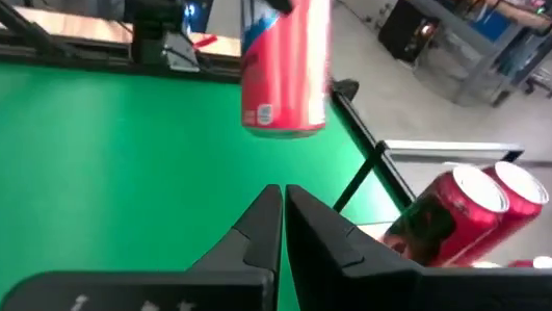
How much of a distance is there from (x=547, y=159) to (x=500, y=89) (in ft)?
2.521

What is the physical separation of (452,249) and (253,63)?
0.849 ft

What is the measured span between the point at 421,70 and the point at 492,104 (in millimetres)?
764

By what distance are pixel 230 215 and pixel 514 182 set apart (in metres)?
0.304

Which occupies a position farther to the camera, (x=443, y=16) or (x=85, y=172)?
(x=443, y=16)

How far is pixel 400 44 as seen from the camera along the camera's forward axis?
130.03 inches

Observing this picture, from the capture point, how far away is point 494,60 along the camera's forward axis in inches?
114.61

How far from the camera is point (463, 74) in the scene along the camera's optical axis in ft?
10.402

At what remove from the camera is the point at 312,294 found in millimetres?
76

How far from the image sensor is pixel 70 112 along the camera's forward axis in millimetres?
441

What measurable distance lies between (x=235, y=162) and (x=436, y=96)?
3.039m

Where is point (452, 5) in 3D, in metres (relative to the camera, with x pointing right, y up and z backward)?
(1.655, 1.407, -3.201)

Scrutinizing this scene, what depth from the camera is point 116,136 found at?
440 millimetres

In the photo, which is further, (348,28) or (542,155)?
(348,28)

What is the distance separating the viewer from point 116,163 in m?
0.408

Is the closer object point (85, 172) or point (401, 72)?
point (85, 172)

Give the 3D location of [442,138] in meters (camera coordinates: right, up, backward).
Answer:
(1.214, 0.124, -2.532)

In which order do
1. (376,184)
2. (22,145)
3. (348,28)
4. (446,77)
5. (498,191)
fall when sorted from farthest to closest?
(348,28)
(446,77)
(376,184)
(22,145)
(498,191)

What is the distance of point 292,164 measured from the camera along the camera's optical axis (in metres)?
0.517

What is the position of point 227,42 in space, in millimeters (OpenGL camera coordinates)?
(-107, 247, -723)

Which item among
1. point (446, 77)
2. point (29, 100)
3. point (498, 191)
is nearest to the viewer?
point (498, 191)

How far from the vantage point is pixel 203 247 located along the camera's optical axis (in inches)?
14.59

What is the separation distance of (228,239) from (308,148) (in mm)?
497
